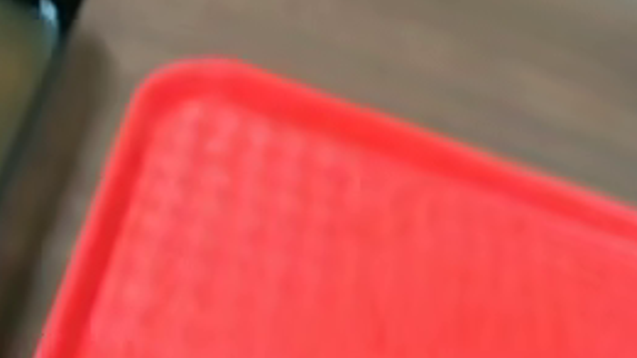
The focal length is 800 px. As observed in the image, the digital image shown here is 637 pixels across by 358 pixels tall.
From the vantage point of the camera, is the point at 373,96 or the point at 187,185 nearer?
the point at 187,185

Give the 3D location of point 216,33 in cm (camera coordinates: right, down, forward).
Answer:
(-5.3, -7.8, 42.5)

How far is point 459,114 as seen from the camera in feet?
1.509

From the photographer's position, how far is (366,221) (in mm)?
378

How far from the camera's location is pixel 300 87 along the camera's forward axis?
399 mm

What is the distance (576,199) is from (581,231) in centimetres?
1.8

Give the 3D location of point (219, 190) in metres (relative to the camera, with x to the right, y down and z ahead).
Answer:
(-0.043, 0.005, 0.358)

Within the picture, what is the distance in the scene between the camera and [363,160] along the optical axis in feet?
1.318

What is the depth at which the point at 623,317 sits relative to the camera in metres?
0.404

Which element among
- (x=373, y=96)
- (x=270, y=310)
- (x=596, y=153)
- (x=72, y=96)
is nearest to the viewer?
(x=270, y=310)

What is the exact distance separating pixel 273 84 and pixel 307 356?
13.9cm

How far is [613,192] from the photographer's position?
0.468 meters

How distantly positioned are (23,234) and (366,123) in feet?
0.565

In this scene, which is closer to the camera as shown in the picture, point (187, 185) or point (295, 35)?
point (187, 185)

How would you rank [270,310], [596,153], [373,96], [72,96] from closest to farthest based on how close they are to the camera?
[270,310]
[72,96]
[373,96]
[596,153]

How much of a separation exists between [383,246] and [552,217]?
0.369 ft

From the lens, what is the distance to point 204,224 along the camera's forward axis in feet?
1.127

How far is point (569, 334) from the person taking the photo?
38.4 centimetres

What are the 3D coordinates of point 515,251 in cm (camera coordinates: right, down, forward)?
(10.1, 3.7, 40.4)

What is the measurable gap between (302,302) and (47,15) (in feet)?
0.592

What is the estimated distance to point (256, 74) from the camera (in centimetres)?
39.5

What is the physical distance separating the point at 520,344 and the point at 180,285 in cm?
16.0

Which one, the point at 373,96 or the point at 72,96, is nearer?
the point at 72,96
